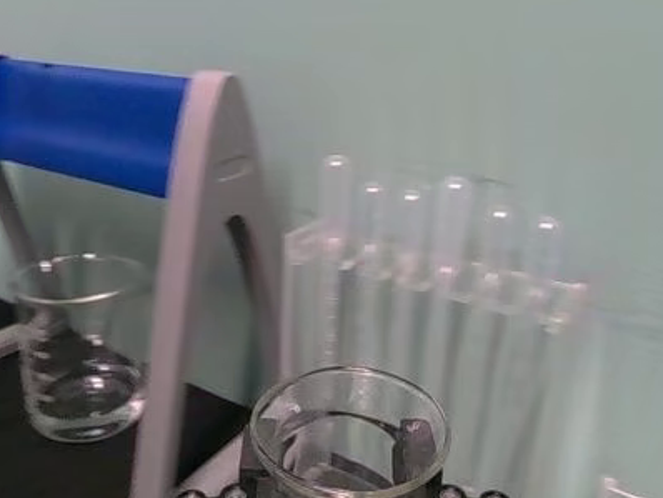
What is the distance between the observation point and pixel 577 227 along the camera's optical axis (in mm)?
350

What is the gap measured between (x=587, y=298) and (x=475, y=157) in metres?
0.10

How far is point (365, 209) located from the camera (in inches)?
14.07

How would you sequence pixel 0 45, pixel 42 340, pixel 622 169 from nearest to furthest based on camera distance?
pixel 622 169 → pixel 42 340 → pixel 0 45

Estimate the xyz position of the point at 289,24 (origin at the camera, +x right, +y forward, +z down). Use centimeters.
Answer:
(-2.7, 40.9, -14.1)

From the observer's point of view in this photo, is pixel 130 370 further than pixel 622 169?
Yes

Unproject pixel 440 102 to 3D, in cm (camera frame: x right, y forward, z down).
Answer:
(6.1, 37.1, -8.3)

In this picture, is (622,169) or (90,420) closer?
(622,169)

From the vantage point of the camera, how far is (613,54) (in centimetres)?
31.6

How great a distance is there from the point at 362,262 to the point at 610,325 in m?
0.14

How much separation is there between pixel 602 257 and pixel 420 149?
116 mm

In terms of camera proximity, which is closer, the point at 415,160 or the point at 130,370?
the point at 415,160

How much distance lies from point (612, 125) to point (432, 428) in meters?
0.23

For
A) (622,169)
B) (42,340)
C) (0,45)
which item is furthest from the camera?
(0,45)

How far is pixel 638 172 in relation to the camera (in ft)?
1.07

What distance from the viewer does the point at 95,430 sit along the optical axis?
47.3cm

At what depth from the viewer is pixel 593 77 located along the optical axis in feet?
1.06

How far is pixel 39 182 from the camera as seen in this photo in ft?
1.96

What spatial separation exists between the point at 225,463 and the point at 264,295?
117 mm

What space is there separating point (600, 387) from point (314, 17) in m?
0.27

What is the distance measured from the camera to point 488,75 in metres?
0.35

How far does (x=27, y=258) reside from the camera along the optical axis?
1.911 ft

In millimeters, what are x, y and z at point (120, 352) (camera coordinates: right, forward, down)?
(-154, 474, 75)
